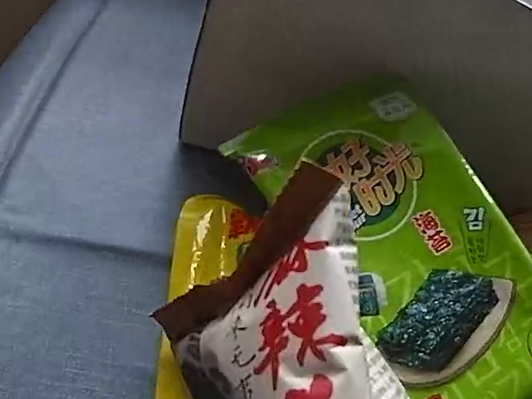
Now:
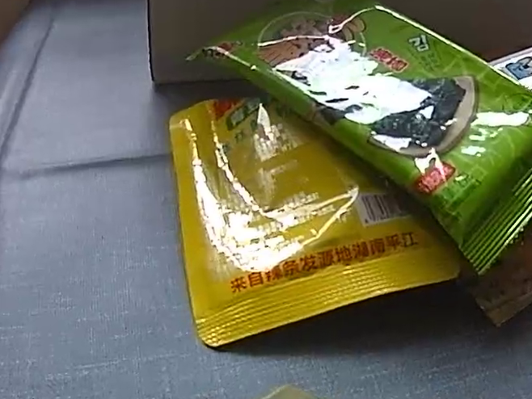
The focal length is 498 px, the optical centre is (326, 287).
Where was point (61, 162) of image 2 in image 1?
[56, 228]
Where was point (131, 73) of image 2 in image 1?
[160, 117]
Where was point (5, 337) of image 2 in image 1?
out of view
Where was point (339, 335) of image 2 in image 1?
out of view
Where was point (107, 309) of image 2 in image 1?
out of view
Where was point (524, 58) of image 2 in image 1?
out of view
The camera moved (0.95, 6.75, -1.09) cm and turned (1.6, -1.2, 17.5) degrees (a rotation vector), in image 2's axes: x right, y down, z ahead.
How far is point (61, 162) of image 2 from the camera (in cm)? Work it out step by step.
In image 1: (56, 228)
Lens distortion: too large to triangulate
Depth ~ 18.7 cm
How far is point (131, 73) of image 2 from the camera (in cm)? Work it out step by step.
In image 1: (160, 117)
Lens distortion: too large to triangulate
Depth ~ 24.0 cm
